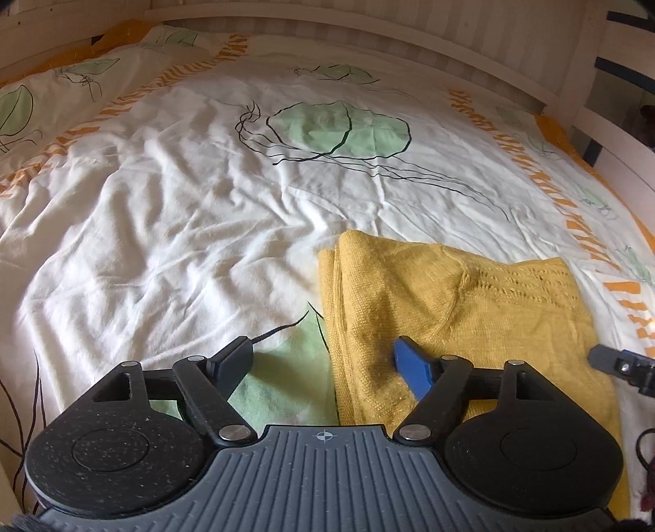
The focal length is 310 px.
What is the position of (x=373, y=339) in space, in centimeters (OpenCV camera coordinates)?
(2.3, 3.1, 13.6)

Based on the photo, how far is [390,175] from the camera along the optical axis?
0.34 meters

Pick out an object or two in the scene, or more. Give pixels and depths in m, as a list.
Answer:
- leaf-print duvet (163,228): 0.205 m

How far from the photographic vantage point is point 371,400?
114mm

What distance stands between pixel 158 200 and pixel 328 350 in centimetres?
18.9

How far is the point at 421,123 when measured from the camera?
51.8 cm

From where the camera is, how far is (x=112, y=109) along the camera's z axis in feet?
1.26

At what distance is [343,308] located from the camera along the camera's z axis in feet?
0.53

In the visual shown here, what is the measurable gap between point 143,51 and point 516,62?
4.414ft

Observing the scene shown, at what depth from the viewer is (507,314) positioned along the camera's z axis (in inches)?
6.20

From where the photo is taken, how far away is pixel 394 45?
0.90 m

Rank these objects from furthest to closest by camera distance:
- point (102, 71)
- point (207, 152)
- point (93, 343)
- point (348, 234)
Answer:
1. point (102, 71)
2. point (207, 152)
3. point (348, 234)
4. point (93, 343)

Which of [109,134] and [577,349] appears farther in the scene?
[109,134]

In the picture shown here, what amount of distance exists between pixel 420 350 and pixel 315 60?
1.06 metres

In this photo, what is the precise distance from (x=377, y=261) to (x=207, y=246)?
0.378 feet

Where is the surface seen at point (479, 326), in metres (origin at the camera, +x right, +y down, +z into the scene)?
(0.086, 0.029, 0.151)

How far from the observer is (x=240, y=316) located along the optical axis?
6.47 inches

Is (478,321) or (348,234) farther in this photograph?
(348,234)
